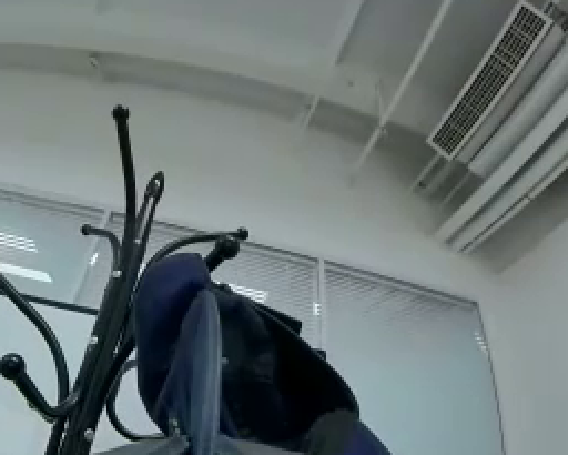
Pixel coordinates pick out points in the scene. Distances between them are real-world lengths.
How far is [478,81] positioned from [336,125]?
3.310ft

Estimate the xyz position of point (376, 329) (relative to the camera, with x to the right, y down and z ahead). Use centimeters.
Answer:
(46.7, 49.1, 163.3)

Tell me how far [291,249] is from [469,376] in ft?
3.89

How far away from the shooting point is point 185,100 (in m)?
2.27

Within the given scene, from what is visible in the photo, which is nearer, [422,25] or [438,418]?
[438,418]

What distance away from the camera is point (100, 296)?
47.65 inches

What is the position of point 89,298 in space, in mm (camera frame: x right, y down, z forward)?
(-781, 277, 1186)

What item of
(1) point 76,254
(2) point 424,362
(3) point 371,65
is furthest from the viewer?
(3) point 371,65

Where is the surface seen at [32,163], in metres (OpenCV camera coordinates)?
(-1.343, -0.401, 1.512)

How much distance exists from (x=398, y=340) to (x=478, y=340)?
0.61 m

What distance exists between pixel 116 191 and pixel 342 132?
1647 mm

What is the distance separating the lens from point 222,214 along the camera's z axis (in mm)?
1733

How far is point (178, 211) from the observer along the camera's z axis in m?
1.64

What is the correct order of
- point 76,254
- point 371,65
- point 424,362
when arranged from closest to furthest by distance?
point 76,254 → point 424,362 → point 371,65

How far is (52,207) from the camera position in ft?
4.60

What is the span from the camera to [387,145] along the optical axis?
100.03 inches

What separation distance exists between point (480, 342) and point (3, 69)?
3.75 metres

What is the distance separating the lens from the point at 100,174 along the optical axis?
1.62 meters

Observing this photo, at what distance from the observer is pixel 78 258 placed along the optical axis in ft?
4.21

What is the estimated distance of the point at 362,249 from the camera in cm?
192.2

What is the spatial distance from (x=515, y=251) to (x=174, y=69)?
2.56 meters

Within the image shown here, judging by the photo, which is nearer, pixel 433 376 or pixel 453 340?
pixel 433 376

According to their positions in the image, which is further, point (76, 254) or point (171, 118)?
point (171, 118)
